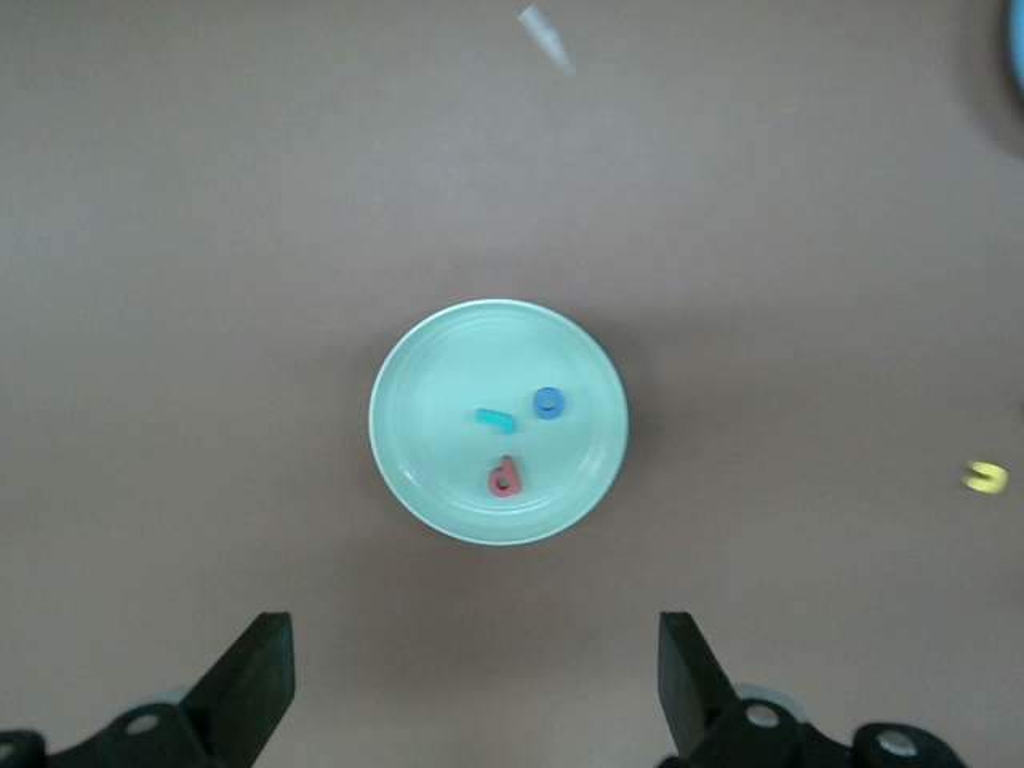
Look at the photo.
Wider than 40 cm? I mean the green plate.
no

Range to the green plate (centimetres)? No need to be exact.
49 cm

